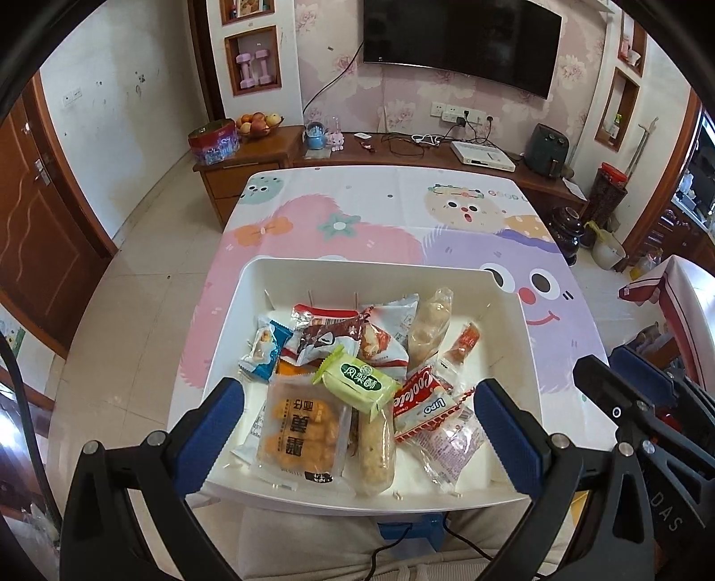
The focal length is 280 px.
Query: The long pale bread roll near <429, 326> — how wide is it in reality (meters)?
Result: ~0.040 m
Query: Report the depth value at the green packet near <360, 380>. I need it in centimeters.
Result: ~22.6 cm
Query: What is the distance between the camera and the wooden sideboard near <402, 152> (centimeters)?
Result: ~126.0 cm
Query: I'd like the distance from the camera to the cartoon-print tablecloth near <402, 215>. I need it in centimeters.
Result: ~48.3 cm
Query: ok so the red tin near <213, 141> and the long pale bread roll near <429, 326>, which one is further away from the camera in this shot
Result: the red tin
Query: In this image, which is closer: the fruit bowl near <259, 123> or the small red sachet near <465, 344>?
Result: the small red sachet
